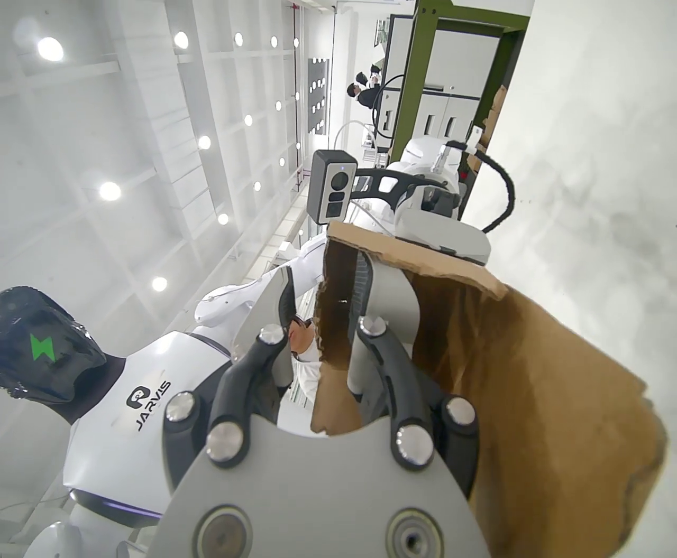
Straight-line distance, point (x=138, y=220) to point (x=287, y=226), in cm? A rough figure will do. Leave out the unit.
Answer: 329
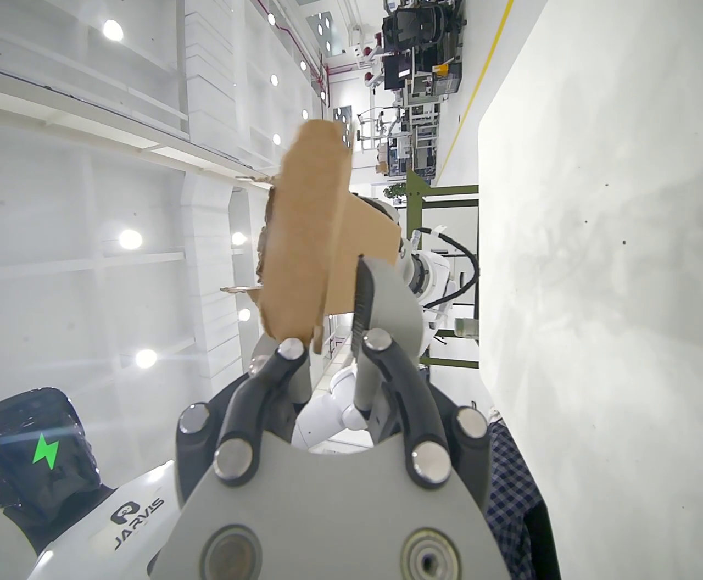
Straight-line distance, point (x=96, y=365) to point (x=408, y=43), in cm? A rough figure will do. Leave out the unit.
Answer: 562
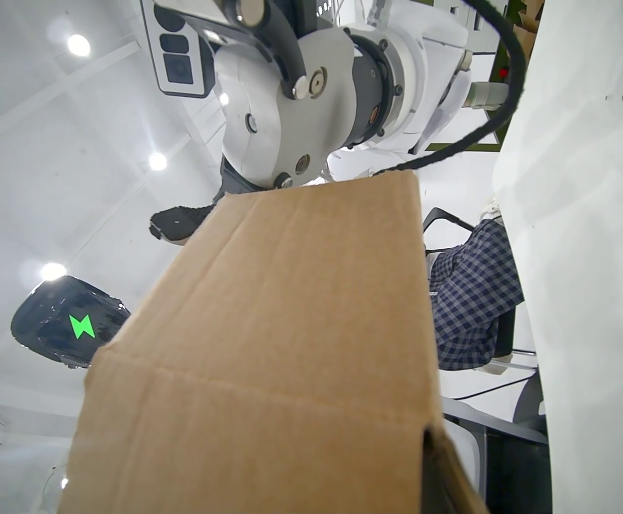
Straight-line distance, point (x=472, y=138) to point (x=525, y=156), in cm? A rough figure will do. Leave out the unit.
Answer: 33
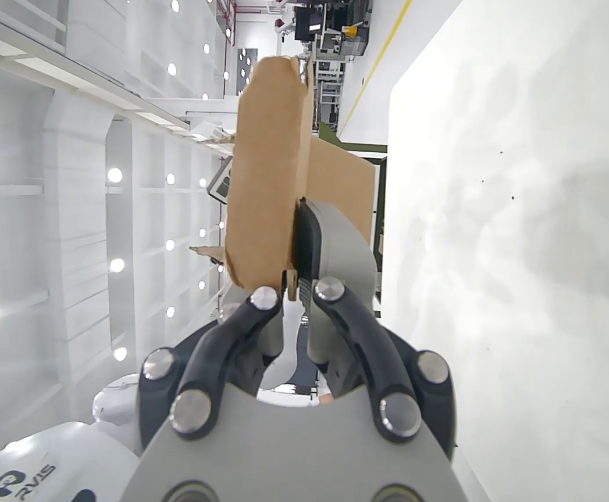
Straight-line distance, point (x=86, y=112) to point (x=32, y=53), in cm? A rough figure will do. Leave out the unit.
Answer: 130
